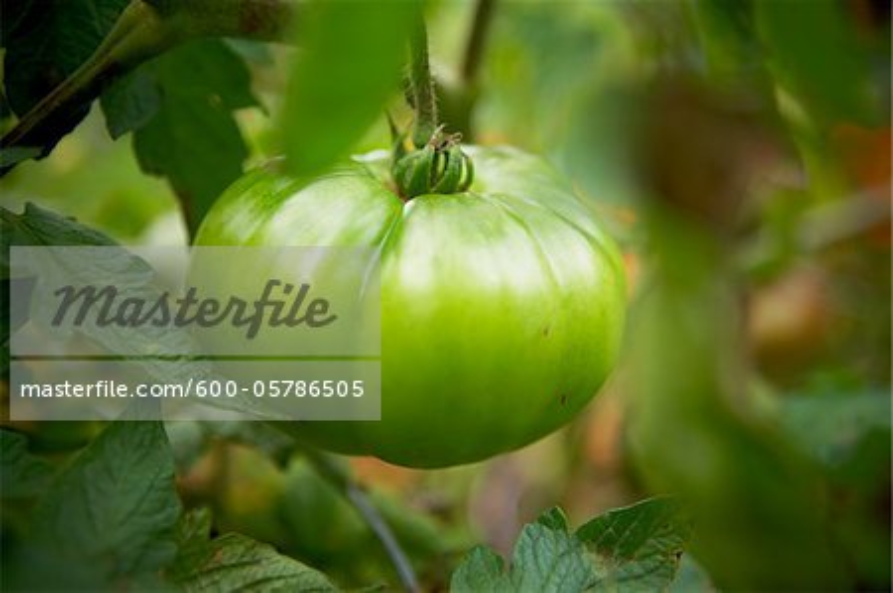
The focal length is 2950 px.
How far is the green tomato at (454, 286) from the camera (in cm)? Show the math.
Edge pixels: (193, 243), (616, 243)
True size ≈ 8.1 cm
Apparent size = 616 - 193 = 423 px
Depth = focal length · true size / apparent size = 2950 · 8.1 / 423 = 56.5 cm
